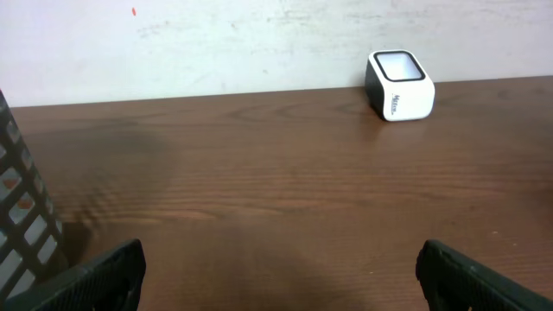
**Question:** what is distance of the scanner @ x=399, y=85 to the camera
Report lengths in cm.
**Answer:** approximately 45.0cm

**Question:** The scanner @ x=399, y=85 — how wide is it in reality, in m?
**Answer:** approximately 0.116m

